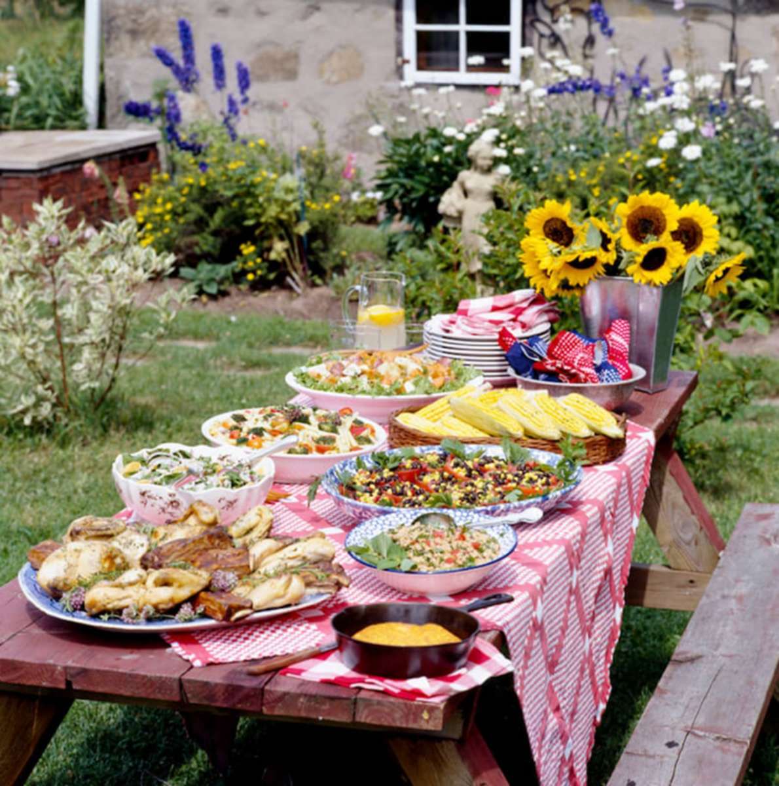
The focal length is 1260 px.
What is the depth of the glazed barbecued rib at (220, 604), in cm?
197.9
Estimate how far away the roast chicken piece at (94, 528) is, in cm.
221.3
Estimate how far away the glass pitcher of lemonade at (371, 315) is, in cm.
383.8
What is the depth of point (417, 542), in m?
2.14
